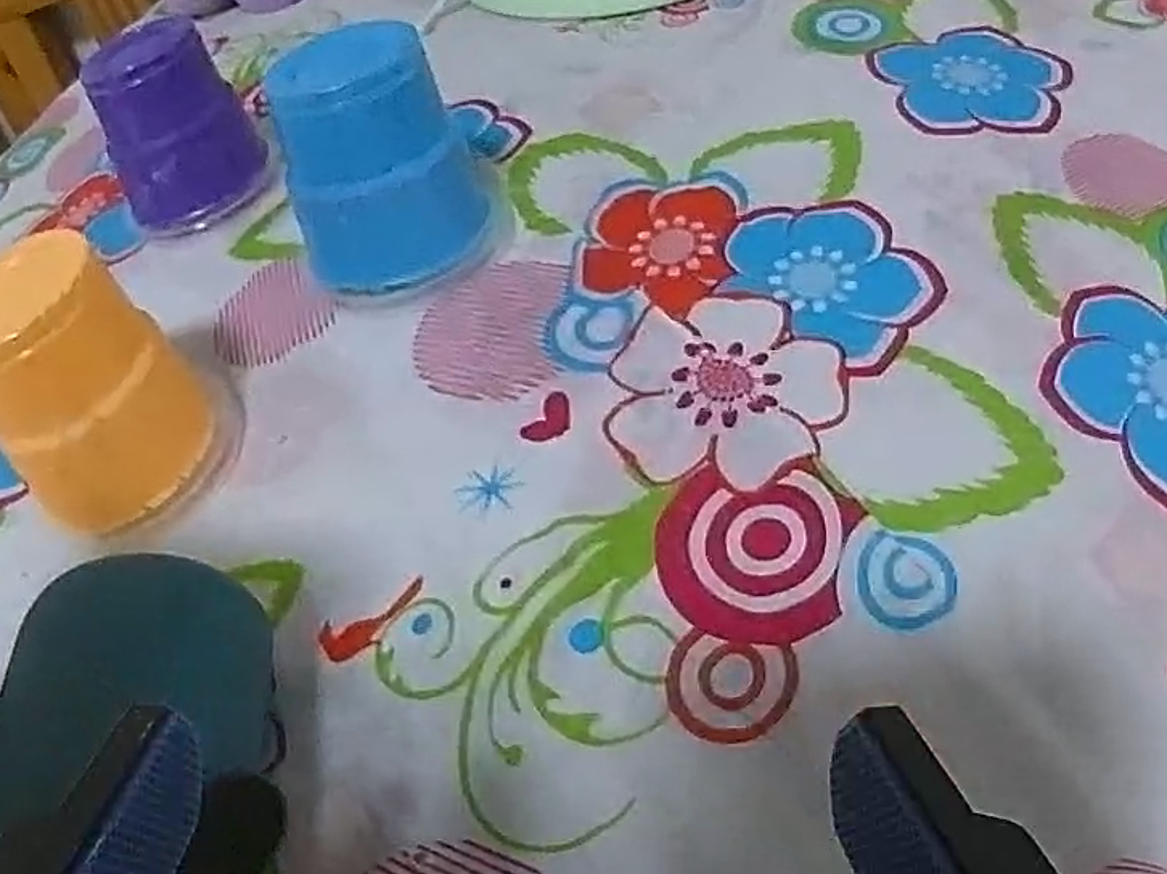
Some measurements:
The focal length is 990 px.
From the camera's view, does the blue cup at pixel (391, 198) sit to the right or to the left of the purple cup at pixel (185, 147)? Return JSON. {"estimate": "right"}
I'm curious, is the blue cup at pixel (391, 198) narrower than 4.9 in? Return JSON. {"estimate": true}
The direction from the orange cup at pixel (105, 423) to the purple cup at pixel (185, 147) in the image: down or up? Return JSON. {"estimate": "up"}
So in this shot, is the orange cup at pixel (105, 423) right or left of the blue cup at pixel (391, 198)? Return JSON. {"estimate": "left"}
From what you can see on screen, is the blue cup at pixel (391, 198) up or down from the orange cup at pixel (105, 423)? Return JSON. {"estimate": "up"}
